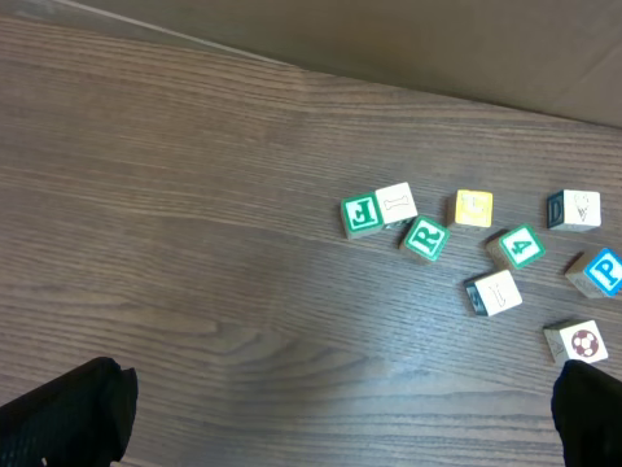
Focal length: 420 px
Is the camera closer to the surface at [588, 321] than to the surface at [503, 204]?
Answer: yes
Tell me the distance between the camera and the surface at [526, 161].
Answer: 38.7 cm
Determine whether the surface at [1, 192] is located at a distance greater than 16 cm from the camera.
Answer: yes
